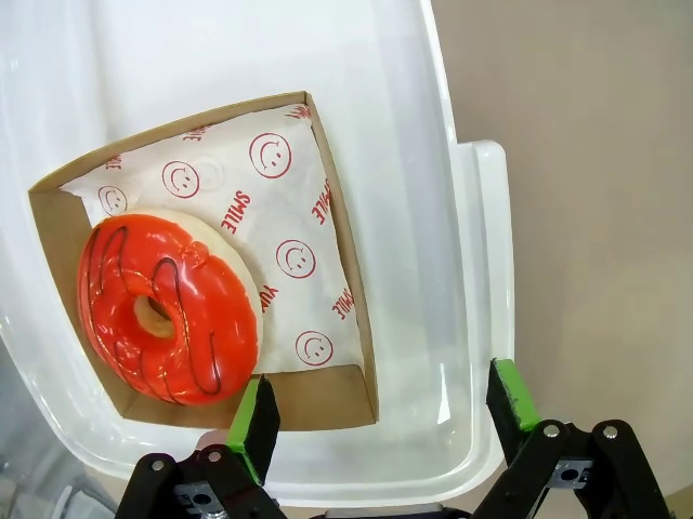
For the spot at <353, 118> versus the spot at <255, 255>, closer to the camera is the spot at <353, 118>.
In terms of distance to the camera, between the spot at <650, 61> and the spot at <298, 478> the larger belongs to the spot at <298, 478>.
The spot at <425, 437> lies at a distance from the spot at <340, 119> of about 15.5 cm.
